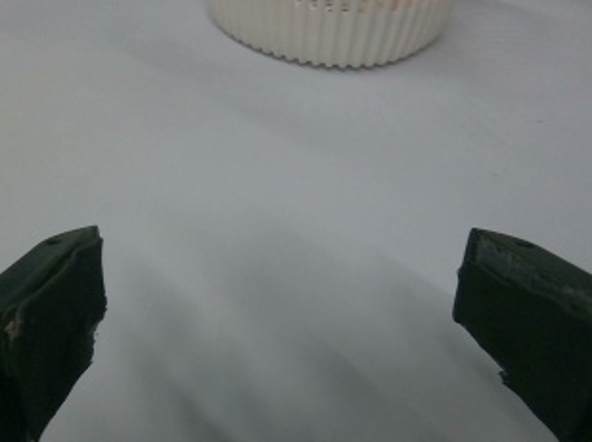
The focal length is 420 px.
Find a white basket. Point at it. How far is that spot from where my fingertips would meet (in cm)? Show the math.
Where the fingertips would meet: at (269, 249), depth ≈ 11.2 cm
White basket: at (343, 31), depth ≈ 20.7 cm
Forward = object depth − fingertip depth = 20.7 − 11.2 = 9.5 cm
Right of the fingertips ≈ 4.4 cm
Down from the fingertips ≈ -10.3 cm
Straight-line distance = √(forward² + right² + down²) = √(9.5² + 4.4² + (-10.3)²) = 14.7 cm
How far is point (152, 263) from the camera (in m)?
0.15
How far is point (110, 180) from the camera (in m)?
0.18
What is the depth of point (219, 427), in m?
0.12
